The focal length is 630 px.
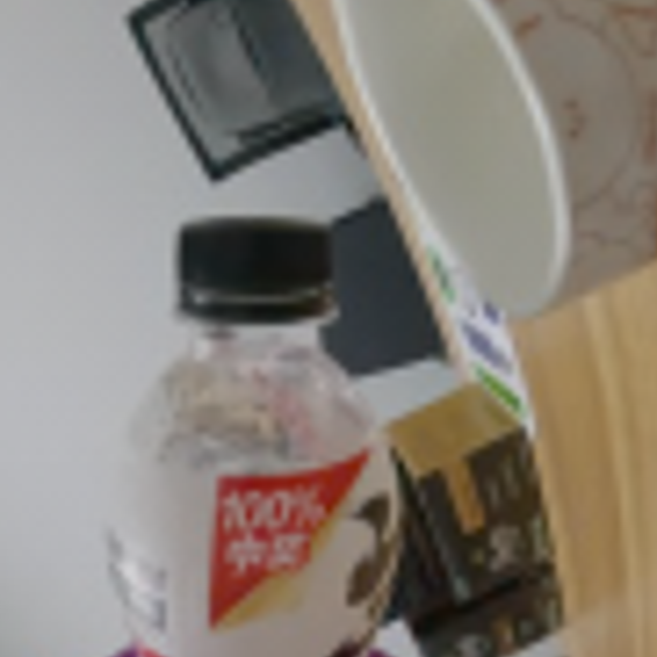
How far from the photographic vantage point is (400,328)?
144.0 cm

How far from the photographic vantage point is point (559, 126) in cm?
8.8

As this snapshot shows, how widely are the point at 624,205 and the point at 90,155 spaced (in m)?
1.628

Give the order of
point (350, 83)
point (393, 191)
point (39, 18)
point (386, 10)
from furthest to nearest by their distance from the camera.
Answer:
point (39, 18), point (393, 191), point (350, 83), point (386, 10)

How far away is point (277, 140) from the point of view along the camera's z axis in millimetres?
1184

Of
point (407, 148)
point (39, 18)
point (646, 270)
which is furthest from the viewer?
point (39, 18)

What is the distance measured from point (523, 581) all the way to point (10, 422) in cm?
155.9

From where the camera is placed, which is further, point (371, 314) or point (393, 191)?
point (371, 314)

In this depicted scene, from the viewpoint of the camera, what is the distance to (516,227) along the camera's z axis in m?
0.159

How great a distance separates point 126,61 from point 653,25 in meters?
1.634

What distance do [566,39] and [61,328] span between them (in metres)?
1.704

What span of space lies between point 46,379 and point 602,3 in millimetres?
1766

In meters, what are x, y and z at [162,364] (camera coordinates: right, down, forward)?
(-0.449, 0.093, 1.677)

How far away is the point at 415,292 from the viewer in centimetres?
140.7

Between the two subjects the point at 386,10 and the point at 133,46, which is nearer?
the point at 386,10

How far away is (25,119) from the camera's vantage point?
57.80 inches

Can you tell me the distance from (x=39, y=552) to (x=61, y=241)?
3.190 feet

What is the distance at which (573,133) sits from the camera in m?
0.089

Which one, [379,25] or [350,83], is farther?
[350,83]

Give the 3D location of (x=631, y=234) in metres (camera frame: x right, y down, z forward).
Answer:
(0.055, -0.018, 0.104)

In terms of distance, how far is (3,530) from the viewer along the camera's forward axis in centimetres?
170.7

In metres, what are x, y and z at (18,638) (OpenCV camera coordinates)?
(-1.055, 1.055, 1.791)

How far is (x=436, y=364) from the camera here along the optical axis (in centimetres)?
179.1
